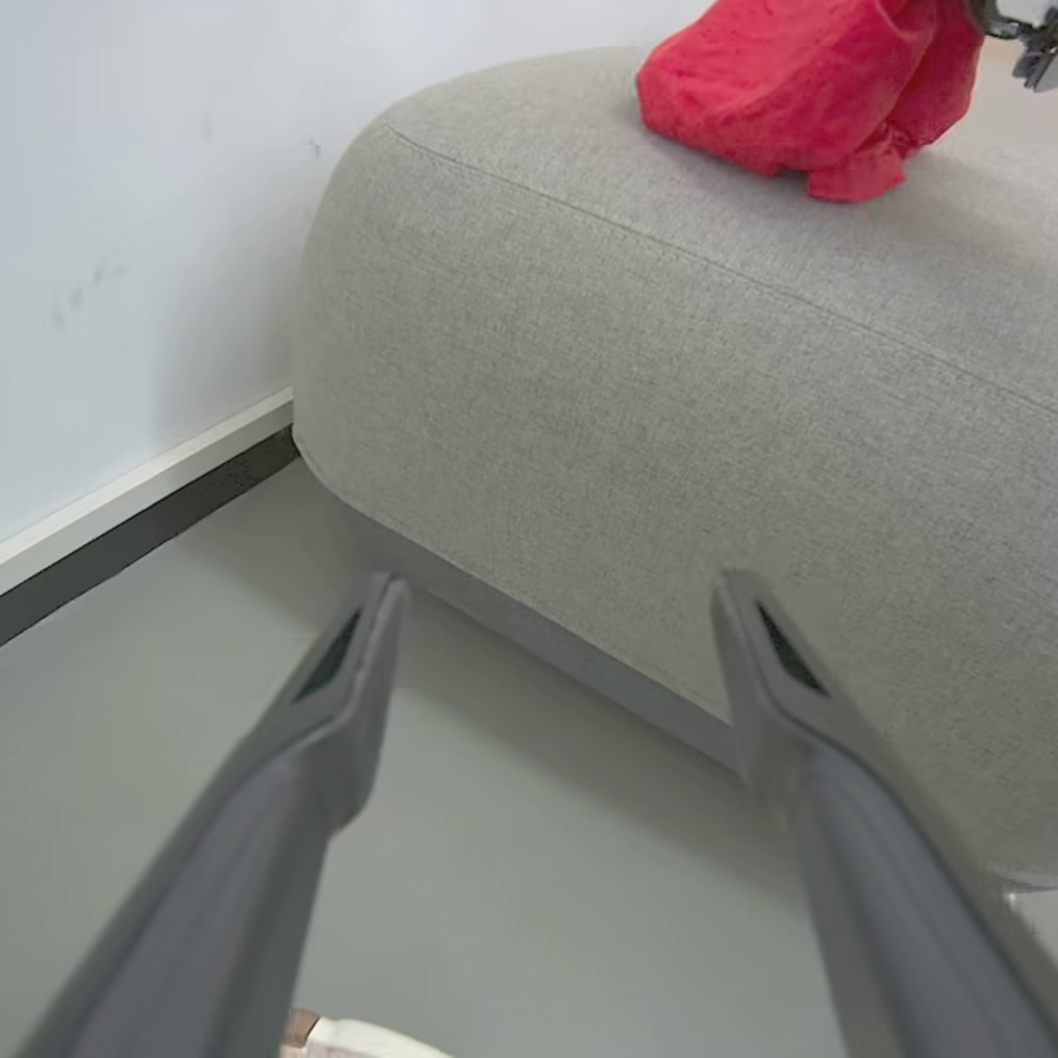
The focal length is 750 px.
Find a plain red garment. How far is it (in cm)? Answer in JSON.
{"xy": [816, 80], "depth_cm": 30.8}
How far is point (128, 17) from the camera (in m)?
0.366
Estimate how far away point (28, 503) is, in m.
0.450
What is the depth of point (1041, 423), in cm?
29.8
